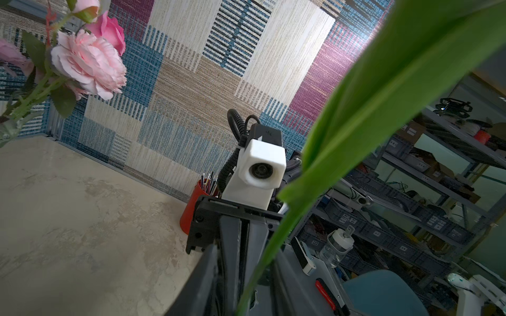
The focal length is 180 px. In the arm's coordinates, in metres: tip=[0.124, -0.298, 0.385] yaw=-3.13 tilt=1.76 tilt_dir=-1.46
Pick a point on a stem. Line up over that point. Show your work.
Stem: at (264, 259)
Going straight down, the gripper lands: below the picture
Offset right in the picture ≈ 0.007 m
Offset up in the picture ≈ -0.008 m (measured parallel to the ground, though from here the point appears above the landing spot)
Picture right, in the arm's axes = (cos(yaw), sin(yaw)) = (cos(-3.13), sin(-3.13)) = (-1.000, -0.012)
Picture up, in the arm's axes = (-sin(yaw), cos(yaw)) = (0.012, -1.000)
Move = offset right × picture right + offset up × picture up = 0.007 × (-1.000, -0.012) + (-0.008) × (0.012, -1.000) = (-0.007, 0.008) m
Target = tip + move = (0.124, -0.298) + (-0.007, 0.008) = (0.117, -0.290) m
Length of the move = √((-0.007)² + 0.008²) = 0.011 m
Lined up to begin with (within 0.02 m)? 0.011 < 0.02, so yes
